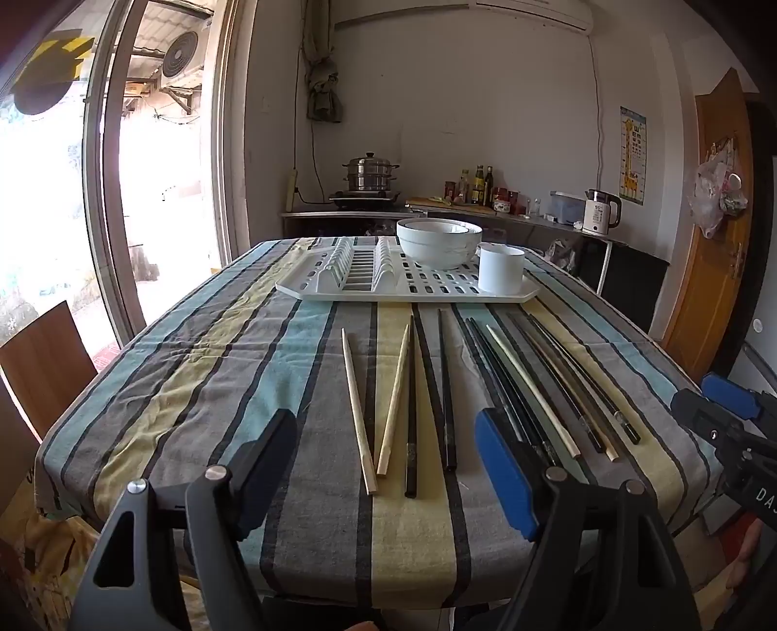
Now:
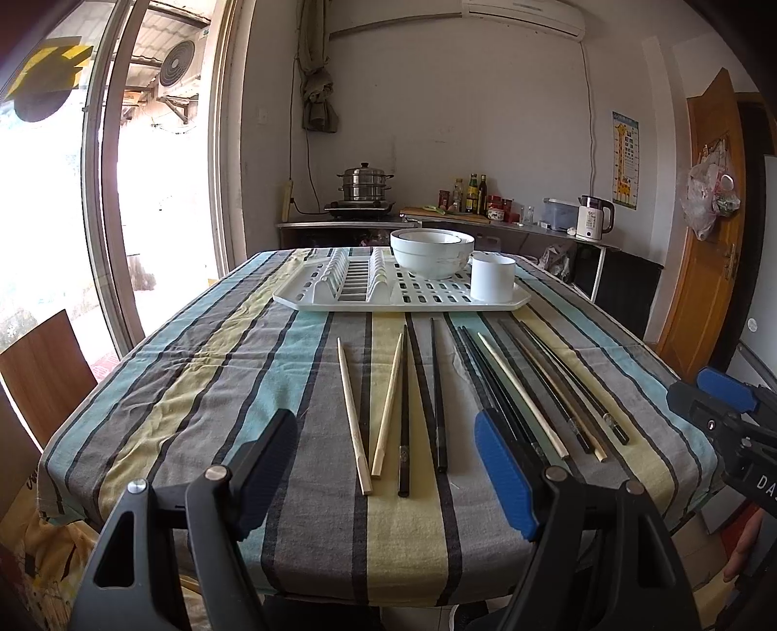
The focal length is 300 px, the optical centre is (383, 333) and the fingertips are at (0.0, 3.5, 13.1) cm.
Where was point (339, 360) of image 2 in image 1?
[343, 352]
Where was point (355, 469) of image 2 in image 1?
[359, 468]
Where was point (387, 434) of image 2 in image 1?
[393, 430]
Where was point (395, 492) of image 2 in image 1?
[402, 492]
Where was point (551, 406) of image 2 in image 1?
[563, 403]
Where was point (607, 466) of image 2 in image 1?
[619, 467]
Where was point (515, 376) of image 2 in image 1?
[525, 371]
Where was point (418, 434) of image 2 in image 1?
[425, 430]
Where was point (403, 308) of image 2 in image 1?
[409, 299]
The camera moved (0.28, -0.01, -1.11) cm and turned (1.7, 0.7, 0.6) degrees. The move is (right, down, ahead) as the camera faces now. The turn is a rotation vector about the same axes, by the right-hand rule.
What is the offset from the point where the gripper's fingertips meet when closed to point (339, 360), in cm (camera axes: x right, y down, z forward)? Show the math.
In image 1: (343, 352)
Lens distortion: small
Without the rotation = (343, 352) rotated by (-1.7, -0.7, -0.6) degrees = (339, 361)
Shift in y = 361 - 360 = 1 px, too small to triangulate
Estimated depth ≈ 30.0 cm
Right of the camera = (x - centre x) * depth / focal length = (339 - 383) * 30.0 / 300 = -4.4 cm
Down from the camera = (y - centre y) * depth / focal length = (360 - 333) * 30.0 / 300 = 2.7 cm
Offset = (right, down, depth) - fingertips = (-4.4, 2.7, 30.0) - (0.0, 3.5, 13.1) = (-4.4, -0.8, 16.9) cm
Is that point where the fingertips would close? no
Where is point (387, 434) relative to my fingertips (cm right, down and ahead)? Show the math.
In image 1: (393, 430)
Lens distortion: small
Without the rotation = (393, 430) rotated by (-1.7, -0.7, -0.6) degrees = (390, 440)
Shift in y = 440 - 434 = 6 px, too small to triangulate
Estimated depth ≈ 21.0 cm
Right of the camera ≈ 0.3 cm
Down from the camera ≈ 7.3 cm
Offset = (right, down, depth) - fingertips = (0.3, 7.3, 21.0) - (0.0, 3.5, 13.1) = (0.3, 3.8, 7.9) cm
Is that point where the fingertips would close? no
